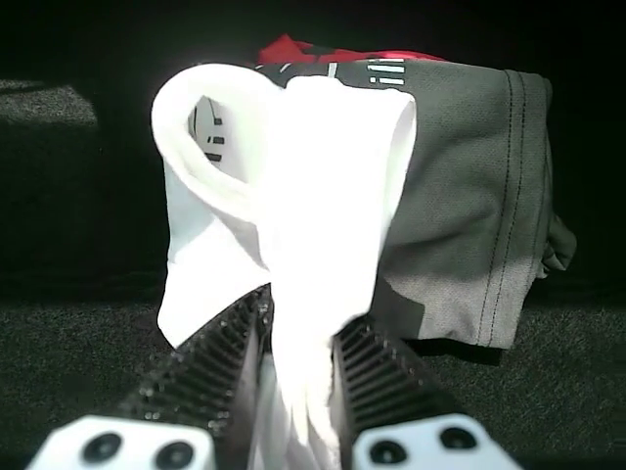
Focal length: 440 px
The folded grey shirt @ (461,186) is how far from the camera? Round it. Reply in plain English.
About 0.23 metres.

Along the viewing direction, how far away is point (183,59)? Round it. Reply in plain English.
The camera is 0.27 metres from point (183,59).

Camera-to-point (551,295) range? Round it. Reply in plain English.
Around 0.30 metres.

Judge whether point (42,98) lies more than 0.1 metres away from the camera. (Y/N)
Y

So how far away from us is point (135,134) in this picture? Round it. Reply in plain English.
It's roughly 0.27 metres from the lens.

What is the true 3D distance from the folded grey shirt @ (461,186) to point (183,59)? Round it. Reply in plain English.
Somewhere around 0.18 metres.

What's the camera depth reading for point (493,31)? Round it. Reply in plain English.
Approximately 0.29 metres.

